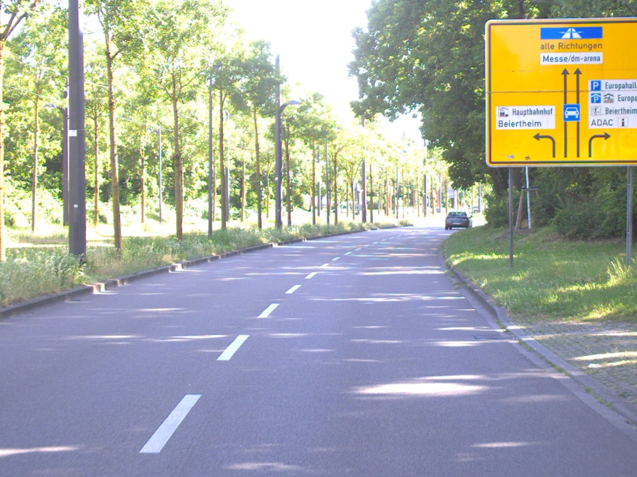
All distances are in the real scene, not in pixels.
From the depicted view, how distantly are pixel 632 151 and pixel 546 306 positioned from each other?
32.5ft

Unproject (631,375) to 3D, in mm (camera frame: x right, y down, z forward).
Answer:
(2880, 1250, 14164)

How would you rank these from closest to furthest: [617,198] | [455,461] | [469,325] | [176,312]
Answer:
[455,461] < [469,325] < [176,312] < [617,198]

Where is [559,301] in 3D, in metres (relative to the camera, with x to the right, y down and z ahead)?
(3.45, 0.89, 22.04)

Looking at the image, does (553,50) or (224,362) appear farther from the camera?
(553,50)

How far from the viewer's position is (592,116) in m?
31.1

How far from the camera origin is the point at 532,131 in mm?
31299

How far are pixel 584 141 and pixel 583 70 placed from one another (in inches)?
55.9

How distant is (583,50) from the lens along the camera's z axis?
31.1 meters

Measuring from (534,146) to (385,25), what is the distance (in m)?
35.5

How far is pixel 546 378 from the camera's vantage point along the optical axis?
1416 cm

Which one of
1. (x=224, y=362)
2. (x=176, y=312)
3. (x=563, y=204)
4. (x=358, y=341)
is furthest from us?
(x=563, y=204)

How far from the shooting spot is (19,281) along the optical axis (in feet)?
70.7

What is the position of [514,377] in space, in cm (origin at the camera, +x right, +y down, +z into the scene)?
(180, 128, 1420)

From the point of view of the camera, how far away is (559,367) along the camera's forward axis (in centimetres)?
1529

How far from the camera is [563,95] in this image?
31.2m

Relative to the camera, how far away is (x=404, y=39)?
64.9m

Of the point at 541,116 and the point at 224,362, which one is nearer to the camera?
the point at 224,362

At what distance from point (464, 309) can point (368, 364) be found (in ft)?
27.1

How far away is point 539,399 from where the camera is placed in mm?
12428

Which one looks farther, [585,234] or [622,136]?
[585,234]

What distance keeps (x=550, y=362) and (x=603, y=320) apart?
4.79m

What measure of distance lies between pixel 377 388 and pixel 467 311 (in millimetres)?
9971
